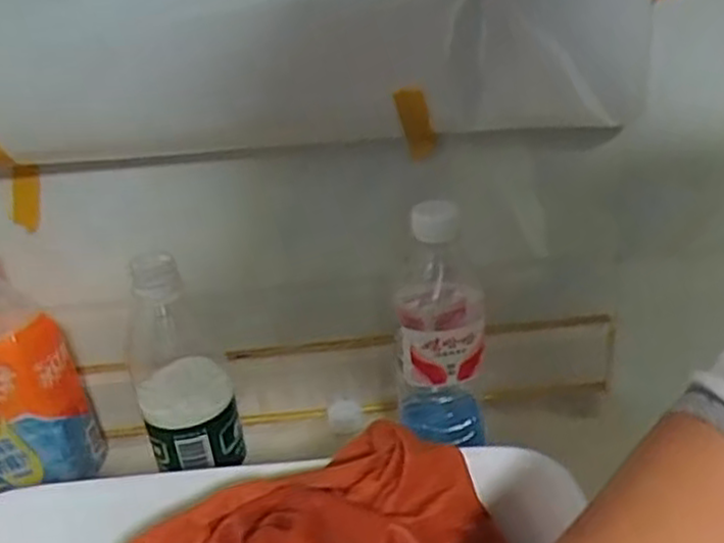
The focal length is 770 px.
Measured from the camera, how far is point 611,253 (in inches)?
25.66

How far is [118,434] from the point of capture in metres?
0.677

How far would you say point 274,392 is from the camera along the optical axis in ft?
2.204

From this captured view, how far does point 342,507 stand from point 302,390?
31.7 centimetres

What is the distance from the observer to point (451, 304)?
0.583m

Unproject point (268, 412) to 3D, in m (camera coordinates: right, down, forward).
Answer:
(-0.083, 0.126, 0.683)

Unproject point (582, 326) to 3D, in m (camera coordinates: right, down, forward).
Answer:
(0.194, 0.048, 0.675)

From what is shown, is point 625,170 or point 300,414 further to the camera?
point 300,414

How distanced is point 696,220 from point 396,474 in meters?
0.371

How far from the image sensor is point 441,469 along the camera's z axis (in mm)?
422

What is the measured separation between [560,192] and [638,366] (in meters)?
0.178

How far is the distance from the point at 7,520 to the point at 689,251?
0.543m

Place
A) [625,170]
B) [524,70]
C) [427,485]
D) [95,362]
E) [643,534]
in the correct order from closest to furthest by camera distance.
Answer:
[643,534] → [427,485] → [524,70] → [625,170] → [95,362]

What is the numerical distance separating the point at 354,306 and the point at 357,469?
0.255 meters

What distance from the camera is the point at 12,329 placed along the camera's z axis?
1.845ft

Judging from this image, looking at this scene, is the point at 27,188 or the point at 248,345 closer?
the point at 27,188

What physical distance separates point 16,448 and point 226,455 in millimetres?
172

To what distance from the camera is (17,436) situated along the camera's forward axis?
1.878 feet

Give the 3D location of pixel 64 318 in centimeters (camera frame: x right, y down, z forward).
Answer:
(-24.7, 3.9, 63.8)

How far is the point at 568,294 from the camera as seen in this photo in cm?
66.9

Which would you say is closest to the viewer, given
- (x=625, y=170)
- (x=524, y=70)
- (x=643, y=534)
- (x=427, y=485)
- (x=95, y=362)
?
(x=643, y=534)

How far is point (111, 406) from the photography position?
0.663 m

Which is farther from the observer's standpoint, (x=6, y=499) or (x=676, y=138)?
(x=676, y=138)
